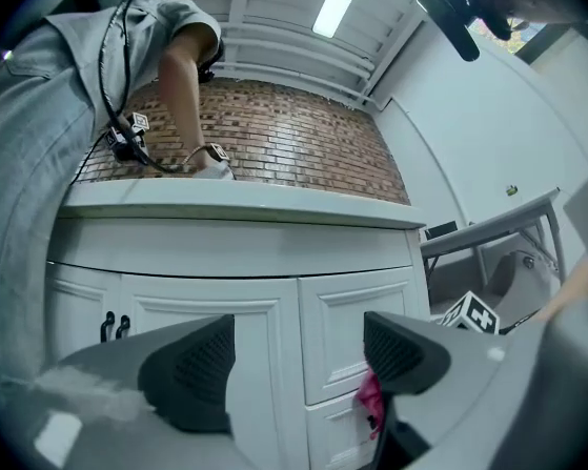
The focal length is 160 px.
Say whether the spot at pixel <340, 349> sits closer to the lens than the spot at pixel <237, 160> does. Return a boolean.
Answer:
True
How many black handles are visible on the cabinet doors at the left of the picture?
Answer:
Two black handles are visible on the cabinet doors.
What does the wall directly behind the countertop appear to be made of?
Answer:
The wall behind the countertop appears to be made of brick.
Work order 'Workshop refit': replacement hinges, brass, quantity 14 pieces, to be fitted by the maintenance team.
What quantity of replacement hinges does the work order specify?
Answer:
The work order specifies 14 pieces.
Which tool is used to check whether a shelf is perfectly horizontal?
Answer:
A spirit level is used to check whether a shelf is perfectly horizontal.
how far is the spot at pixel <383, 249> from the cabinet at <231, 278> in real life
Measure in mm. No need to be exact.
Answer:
305 millimetres
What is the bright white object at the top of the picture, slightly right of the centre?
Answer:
It is a lit ceiling light.
